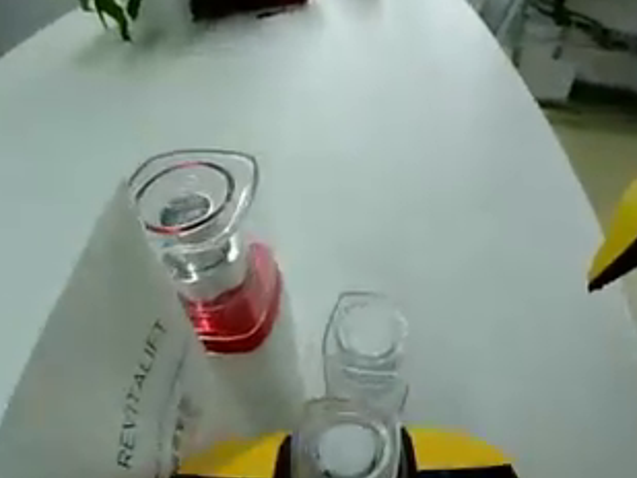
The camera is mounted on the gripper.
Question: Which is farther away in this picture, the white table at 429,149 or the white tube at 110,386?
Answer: The white table.

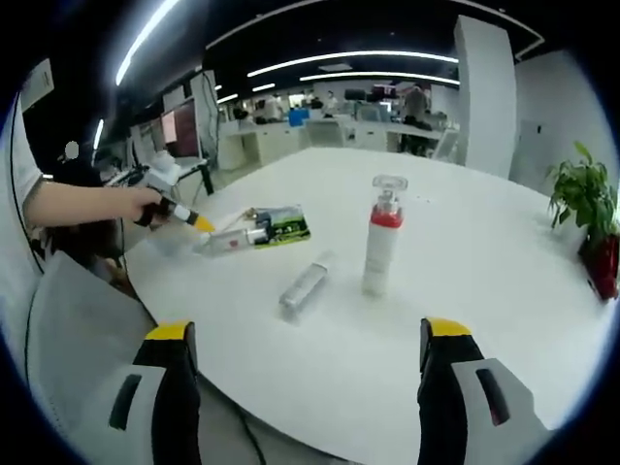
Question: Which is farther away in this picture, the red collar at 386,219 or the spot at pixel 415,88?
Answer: The spot at pixel 415,88.

